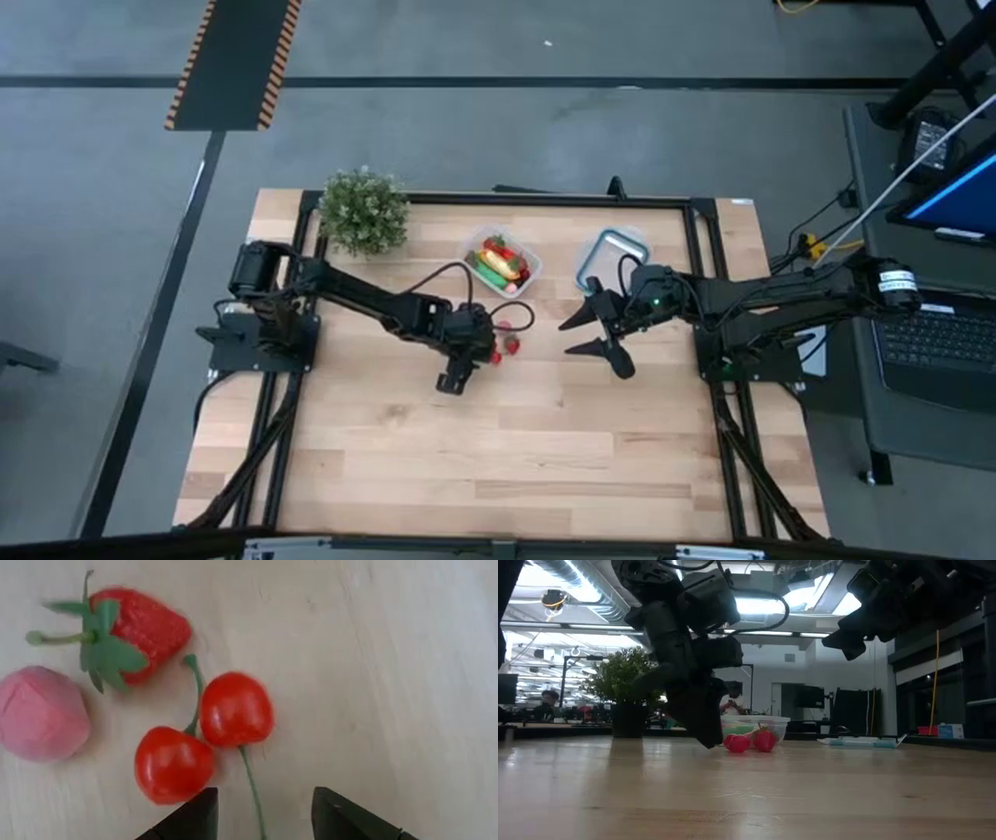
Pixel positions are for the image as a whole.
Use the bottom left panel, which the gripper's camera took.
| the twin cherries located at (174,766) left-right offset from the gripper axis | 1 inch to the left |
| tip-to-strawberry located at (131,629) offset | 2 inches to the left, 2 inches up, 0 inches forward |
